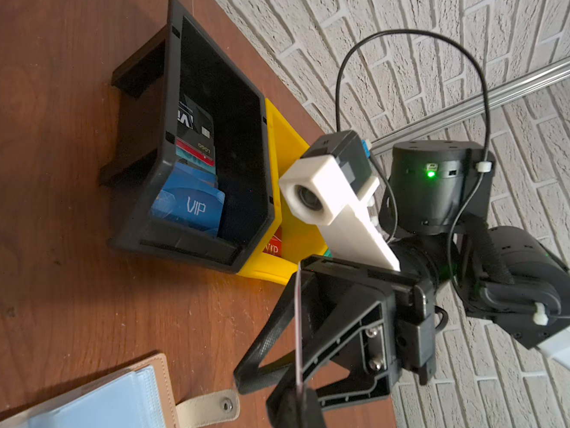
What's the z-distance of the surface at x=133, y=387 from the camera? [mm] approx. 198 mm
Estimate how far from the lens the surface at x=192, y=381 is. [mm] approx. 246 mm
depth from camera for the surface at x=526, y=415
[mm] approx. 581 mm
